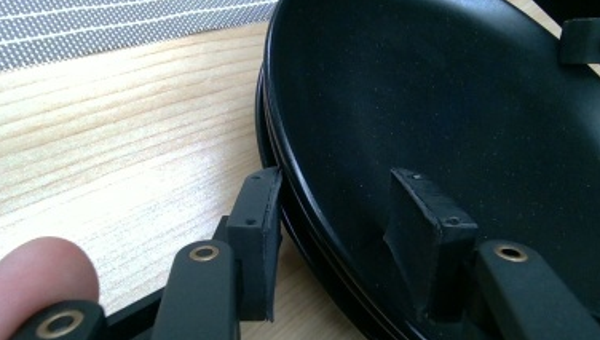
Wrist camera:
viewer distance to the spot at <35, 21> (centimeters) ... 14.3
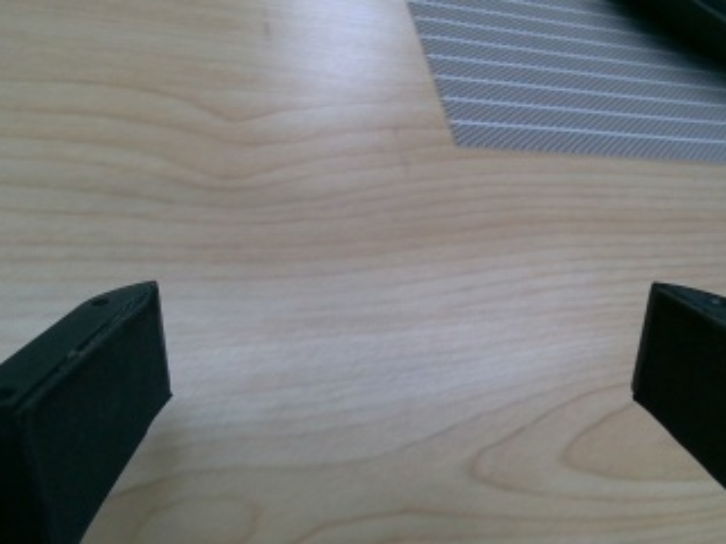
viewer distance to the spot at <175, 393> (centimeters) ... 11.6
